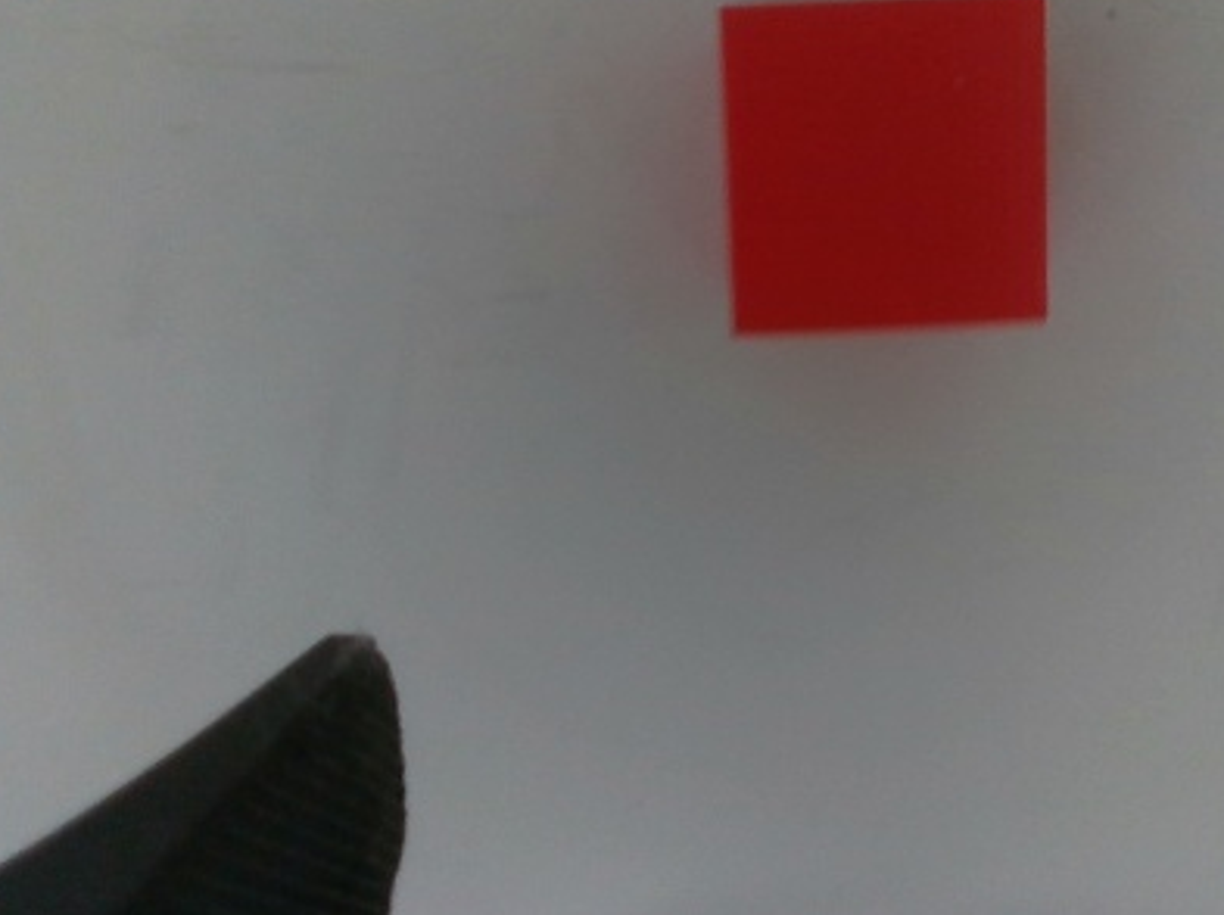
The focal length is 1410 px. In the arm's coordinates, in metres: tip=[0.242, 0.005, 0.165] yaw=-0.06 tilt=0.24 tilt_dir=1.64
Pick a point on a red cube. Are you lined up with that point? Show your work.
Red cube: at (886, 163)
Spot straight below the gripper: (816, 440)
Offset right in the picture ≈ 0.009 m
Offset up in the picture ≈ 0.051 m
Picture right, in the arm's axes = (cos(yaw), sin(yaw)) = (cos(-0.06), sin(-0.06)) = (0.998, -0.060)
Picture up, in the arm's axes = (-sin(yaw), cos(yaw)) = (0.060, 0.998)
Move = offset right * picture right + offset up * picture up = 0.009 * (0.998, -0.060) + 0.051 * (0.060, 0.998) = (0.012, 0.050) m
Target = tip + move = (0.242, 0.005) + (0.012, 0.050) = (0.254, 0.055) m
Length of the move = sqrt(0.012^2 + 0.050^2) = 0.051 m
Lined up (within 0.02 m)? 0.051 >= 0.02, so no
